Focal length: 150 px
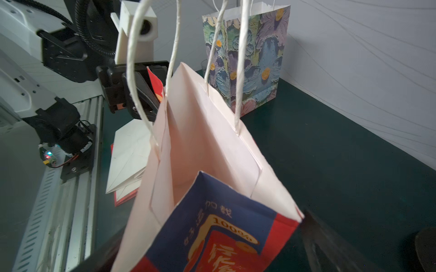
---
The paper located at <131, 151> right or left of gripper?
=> left
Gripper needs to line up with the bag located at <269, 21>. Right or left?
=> right
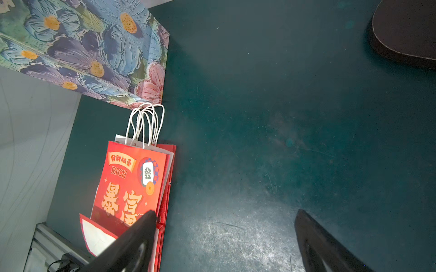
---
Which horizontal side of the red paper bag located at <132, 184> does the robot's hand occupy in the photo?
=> right
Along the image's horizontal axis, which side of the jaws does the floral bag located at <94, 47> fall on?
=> left
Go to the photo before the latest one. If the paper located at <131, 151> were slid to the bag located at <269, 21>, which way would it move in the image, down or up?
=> up
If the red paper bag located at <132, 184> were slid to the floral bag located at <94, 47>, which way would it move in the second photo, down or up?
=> up
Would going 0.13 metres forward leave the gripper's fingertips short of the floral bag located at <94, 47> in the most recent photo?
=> Yes
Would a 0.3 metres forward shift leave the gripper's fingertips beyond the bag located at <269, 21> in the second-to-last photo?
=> No
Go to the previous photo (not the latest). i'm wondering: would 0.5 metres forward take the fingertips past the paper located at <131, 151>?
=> Yes
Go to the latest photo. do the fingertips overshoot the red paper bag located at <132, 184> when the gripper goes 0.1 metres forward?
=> No
